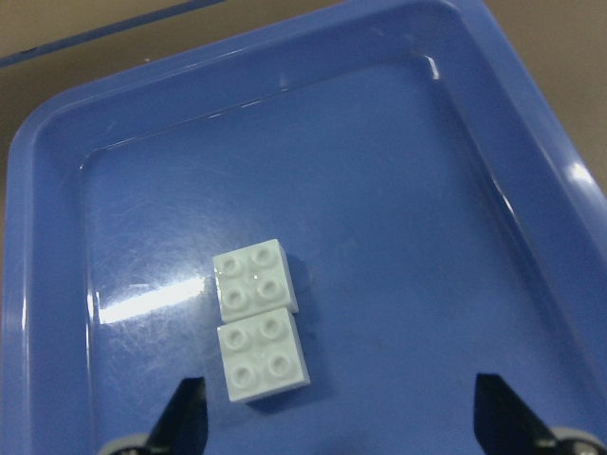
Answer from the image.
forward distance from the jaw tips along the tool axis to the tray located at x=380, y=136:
93 millimetres
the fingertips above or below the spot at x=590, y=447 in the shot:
Above
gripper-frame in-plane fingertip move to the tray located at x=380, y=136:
Right 29 millimetres / up 98 millimetres
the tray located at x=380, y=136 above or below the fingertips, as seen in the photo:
Above
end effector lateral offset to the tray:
Right 29 millimetres
